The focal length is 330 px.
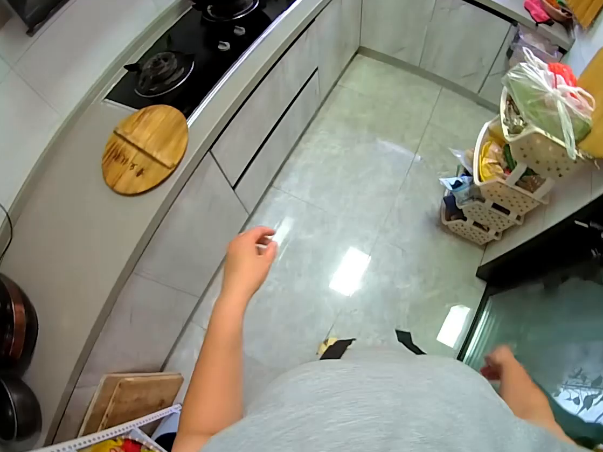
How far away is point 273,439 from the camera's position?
0.23 m

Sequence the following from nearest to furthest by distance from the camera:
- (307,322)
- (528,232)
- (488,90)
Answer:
(528,232) → (307,322) → (488,90)

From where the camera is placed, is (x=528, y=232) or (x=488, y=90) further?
(x=488, y=90)

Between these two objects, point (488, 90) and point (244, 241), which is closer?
point (244, 241)

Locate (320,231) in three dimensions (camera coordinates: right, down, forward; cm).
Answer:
(8.9, 2.7, 157.1)

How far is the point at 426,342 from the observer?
1437mm

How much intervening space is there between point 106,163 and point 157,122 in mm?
207

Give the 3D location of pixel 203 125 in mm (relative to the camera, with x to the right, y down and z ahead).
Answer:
(-284, -297, 909)

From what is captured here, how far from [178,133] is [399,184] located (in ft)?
3.73

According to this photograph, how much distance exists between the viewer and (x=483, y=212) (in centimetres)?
121.7

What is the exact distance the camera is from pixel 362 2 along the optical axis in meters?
1.53

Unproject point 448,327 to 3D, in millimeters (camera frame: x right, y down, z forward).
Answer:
(1621, 1087, 3257)

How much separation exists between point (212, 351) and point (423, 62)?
1890 millimetres

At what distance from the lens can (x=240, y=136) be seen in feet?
3.61

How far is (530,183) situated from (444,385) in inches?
44.50

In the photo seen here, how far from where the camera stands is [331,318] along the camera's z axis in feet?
4.70

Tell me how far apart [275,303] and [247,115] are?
32.38 inches

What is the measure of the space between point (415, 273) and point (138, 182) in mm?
1214

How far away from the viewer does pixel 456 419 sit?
0.705 feet

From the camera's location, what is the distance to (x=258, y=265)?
50.1 centimetres

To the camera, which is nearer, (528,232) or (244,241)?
(244,241)

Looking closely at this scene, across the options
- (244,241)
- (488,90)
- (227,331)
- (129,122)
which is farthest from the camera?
(488,90)

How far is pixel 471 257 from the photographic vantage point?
4.915 feet
